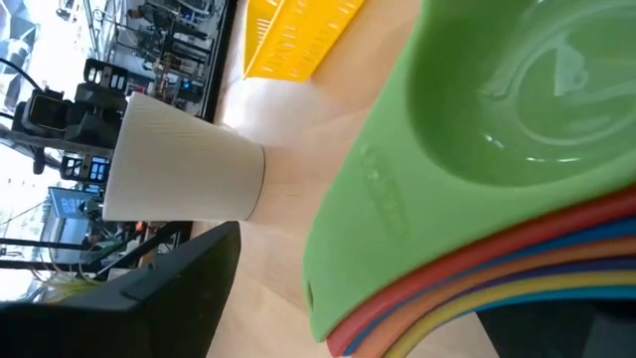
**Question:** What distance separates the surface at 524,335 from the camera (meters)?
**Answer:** 0.074m

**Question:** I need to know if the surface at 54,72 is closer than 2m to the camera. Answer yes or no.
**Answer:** No

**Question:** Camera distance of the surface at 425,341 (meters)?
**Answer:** 0.138m

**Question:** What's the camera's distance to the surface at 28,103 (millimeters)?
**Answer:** 450mm

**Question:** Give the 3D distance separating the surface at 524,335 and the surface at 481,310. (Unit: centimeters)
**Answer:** 1.5cm

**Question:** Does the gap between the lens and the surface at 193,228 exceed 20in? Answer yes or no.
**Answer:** Yes

